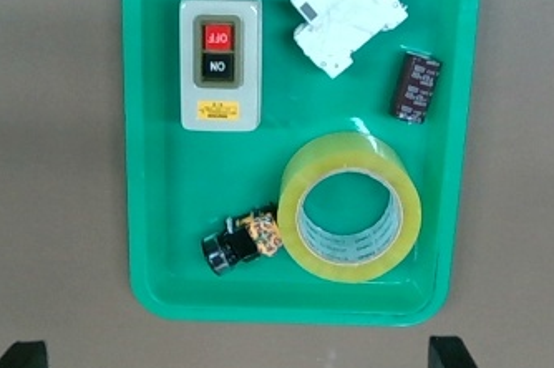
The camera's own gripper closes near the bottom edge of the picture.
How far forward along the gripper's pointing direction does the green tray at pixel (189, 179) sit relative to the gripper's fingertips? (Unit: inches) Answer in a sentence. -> For the fingertips to be even with the green tray at pixel (189, 179), the arm must advance 14.7in.
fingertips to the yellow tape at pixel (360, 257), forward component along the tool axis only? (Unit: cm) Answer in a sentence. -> Depth-wise, along the approach, the yellow tape at pixel (360, 257) lies in front of the fingers by 34.3cm.
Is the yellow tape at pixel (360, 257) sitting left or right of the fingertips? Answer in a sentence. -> The side of the gripper that the yellow tape at pixel (360, 257) is on is the right.
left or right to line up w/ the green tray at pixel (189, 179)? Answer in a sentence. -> Relative to my fingers, the green tray at pixel (189, 179) is on my left.
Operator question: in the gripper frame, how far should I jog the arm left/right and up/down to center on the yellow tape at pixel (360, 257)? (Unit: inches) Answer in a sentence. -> To center the yellow tape at pixel (360, 257) on the tool axis, the gripper moves 2.9in right and 3.4in down.
